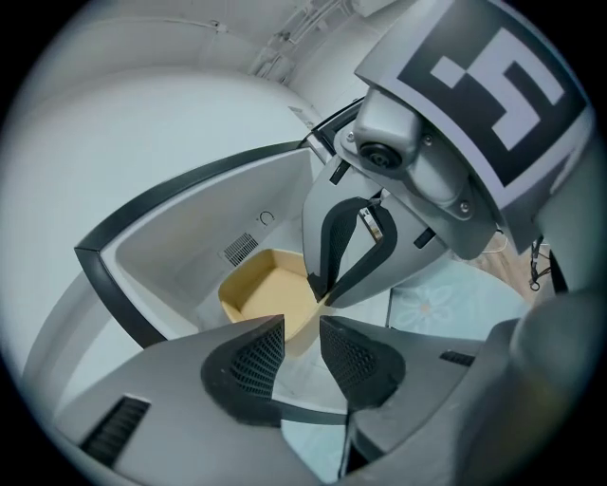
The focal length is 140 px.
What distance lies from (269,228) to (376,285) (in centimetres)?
34.2

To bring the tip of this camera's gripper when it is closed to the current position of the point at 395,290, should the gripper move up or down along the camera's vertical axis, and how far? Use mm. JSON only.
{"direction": "down", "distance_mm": 87}

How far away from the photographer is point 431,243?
8.2cm

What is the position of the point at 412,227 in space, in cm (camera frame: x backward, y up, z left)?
(-8.8, 1.1, -7.7)

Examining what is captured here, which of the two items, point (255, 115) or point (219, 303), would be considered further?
point (255, 115)

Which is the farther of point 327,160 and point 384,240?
point 327,160

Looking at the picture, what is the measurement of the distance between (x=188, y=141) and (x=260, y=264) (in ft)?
2.676

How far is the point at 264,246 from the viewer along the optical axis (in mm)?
374

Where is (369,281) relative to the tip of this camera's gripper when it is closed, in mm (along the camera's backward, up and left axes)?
(1, 21, -46)

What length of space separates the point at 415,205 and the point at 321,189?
70 millimetres

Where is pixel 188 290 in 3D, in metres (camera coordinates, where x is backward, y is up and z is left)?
(-0.231, -0.097, 0.230)

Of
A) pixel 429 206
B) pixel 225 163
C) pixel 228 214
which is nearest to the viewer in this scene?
pixel 429 206

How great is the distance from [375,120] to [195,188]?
0.513 ft

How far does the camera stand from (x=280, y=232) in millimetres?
419

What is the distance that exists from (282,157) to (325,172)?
0.505 feet

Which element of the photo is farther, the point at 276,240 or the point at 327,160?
the point at 276,240

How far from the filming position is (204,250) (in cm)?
26.4

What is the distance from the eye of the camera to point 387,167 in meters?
0.067

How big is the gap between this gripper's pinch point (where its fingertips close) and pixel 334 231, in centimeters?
6.6

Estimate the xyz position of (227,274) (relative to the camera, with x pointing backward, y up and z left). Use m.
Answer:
(-0.292, -0.073, 0.171)

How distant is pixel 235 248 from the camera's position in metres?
0.323

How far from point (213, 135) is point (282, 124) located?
0.774m

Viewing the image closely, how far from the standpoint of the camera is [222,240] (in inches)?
11.93

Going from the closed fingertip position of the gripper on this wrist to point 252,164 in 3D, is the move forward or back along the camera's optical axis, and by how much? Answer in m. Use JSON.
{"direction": "forward", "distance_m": 0.063}

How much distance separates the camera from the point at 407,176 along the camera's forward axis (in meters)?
0.069

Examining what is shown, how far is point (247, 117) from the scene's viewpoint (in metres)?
0.850

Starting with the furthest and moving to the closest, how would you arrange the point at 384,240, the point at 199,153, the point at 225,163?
the point at 199,153 → the point at 225,163 → the point at 384,240
